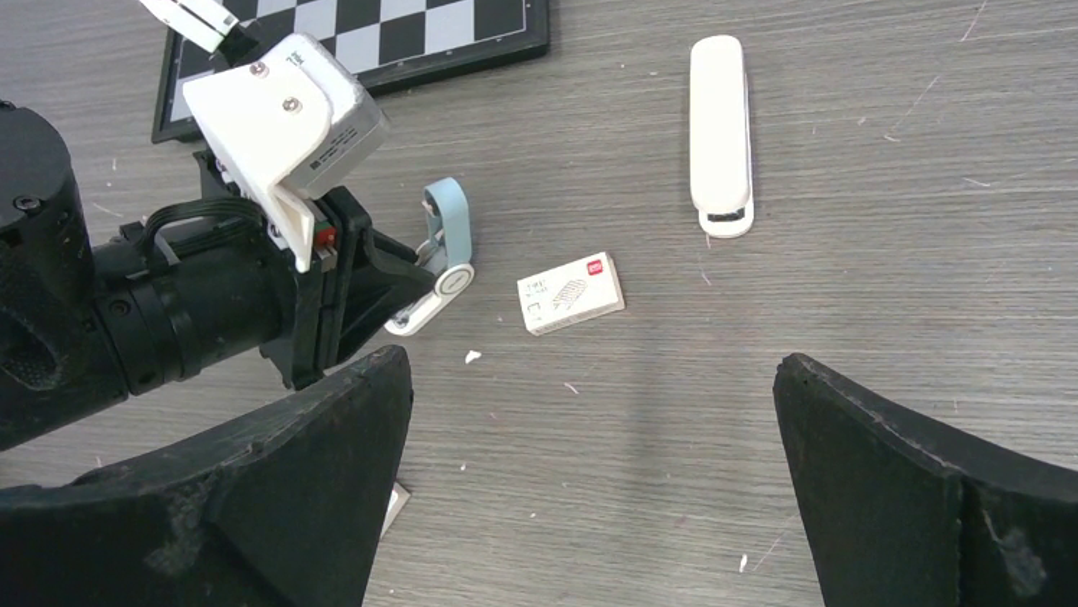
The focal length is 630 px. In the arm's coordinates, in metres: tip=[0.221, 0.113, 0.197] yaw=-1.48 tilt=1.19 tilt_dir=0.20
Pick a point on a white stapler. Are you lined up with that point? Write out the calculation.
White stapler: at (721, 133)
Spot straight below the gripper: (697, 430)
Gap right in the image ≈ 0.027 m
Gap up in the image ≈ 0.139 m
Image right, in the arm's axes = (cos(yaw), sin(yaw)) = (cos(-1.48), sin(-1.48)) = (0.091, -0.996)
Image up, in the arm's axes = (-sin(yaw), cos(yaw)) = (0.996, 0.091)
Move = gap right · image right + gap up · image up = 0.027 · (0.091, -0.996) + 0.139 · (0.996, 0.091) = (0.141, -0.014) m
New position = tip + move = (0.221, 0.113) + (0.141, -0.014) = (0.362, 0.099) m
Length of the move = √(0.141² + (-0.014)²) = 0.142 m
Lined up (within 0.02 m)? 0.142 ≥ 0.02, so no
